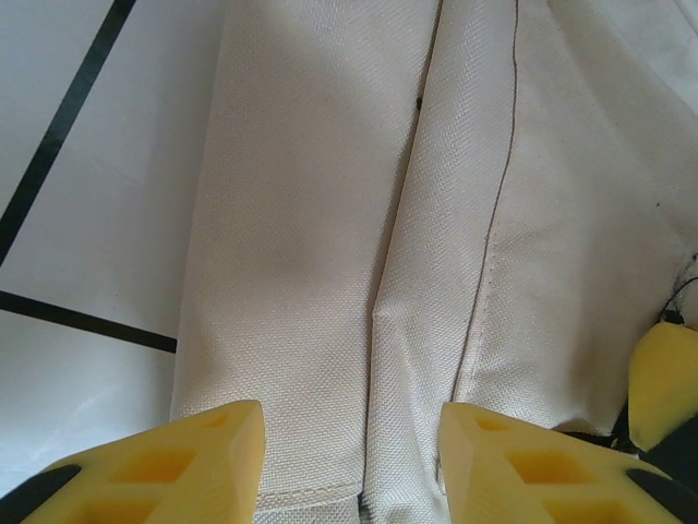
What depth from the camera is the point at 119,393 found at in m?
0.114

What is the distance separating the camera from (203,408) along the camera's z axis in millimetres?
111

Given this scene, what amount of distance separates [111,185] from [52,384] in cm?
5.1

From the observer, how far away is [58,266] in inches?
4.06

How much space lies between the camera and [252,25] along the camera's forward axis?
0.374 feet

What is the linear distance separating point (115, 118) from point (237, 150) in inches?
1.21

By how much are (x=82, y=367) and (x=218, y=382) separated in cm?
3.4

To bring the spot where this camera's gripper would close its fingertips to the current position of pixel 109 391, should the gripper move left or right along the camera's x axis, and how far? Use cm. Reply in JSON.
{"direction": "left", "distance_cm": 6.4}

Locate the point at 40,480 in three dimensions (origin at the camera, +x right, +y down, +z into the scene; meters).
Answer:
(-0.044, 0.031, 0.061)

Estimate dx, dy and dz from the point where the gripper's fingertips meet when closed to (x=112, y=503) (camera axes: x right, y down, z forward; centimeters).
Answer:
(-3.4, -0.1, -3.5)

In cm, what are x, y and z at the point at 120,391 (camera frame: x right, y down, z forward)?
(-6.1, 3.4, 11.4)

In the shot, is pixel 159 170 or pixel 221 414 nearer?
pixel 221 414

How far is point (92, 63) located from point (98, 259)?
0.048 meters

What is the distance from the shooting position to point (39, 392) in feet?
0.338

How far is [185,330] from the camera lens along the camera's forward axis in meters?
0.113

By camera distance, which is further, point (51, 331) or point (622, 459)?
point (51, 331)

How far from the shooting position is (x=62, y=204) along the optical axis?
4.04 inches

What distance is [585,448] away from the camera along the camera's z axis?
0.070m

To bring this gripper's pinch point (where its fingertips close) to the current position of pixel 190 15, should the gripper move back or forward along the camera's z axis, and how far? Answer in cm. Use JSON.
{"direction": "forward", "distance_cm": 2.3}

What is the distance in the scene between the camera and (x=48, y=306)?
10.3 cm

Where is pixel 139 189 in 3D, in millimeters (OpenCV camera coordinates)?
(-55, -20, 113)

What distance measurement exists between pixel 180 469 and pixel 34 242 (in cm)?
6.6

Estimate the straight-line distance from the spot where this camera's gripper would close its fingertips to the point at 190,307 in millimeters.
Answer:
52

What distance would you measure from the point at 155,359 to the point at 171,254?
0.097ft
